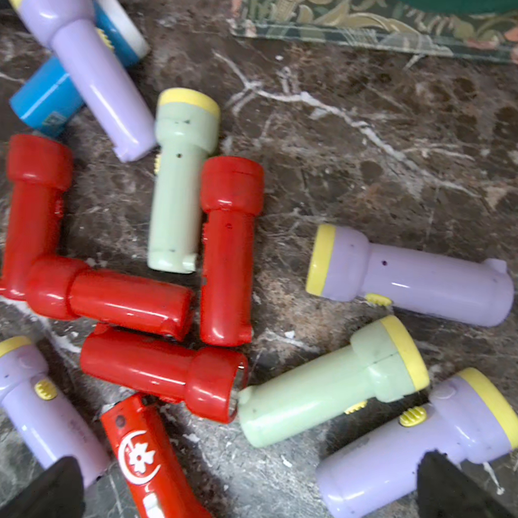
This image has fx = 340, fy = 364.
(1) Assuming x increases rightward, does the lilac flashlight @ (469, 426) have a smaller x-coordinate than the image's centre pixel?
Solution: no
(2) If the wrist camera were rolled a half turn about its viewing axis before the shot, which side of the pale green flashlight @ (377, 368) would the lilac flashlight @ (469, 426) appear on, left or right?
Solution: left
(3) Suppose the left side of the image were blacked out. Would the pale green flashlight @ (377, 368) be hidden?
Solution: no
